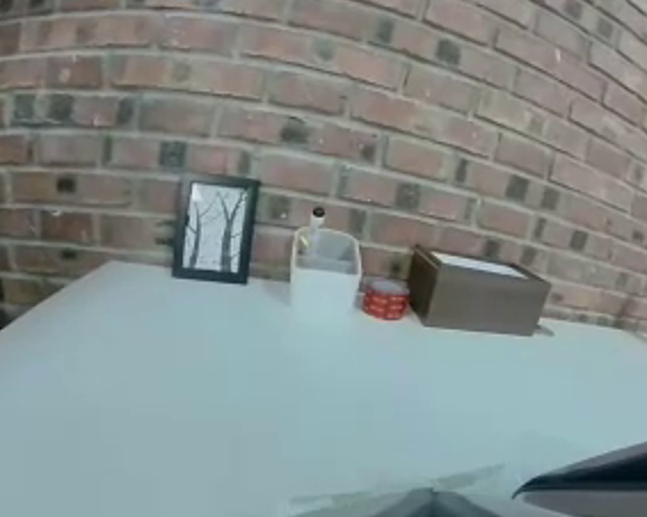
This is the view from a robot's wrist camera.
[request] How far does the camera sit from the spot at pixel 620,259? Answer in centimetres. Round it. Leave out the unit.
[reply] 58
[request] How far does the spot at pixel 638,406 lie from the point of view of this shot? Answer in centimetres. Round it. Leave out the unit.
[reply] 30
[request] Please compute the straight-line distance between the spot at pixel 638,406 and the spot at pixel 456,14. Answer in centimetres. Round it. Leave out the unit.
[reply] 64
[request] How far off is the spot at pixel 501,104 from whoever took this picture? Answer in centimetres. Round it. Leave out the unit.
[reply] 51
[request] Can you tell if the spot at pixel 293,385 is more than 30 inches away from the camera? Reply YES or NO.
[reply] NO
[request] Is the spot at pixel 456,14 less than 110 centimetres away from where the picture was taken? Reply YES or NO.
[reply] YES
